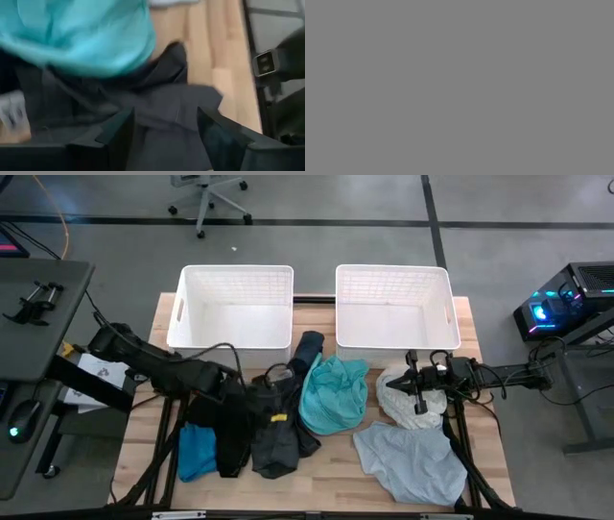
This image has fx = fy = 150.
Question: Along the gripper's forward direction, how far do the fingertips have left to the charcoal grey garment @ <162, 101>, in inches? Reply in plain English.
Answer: 4.3 in or so.

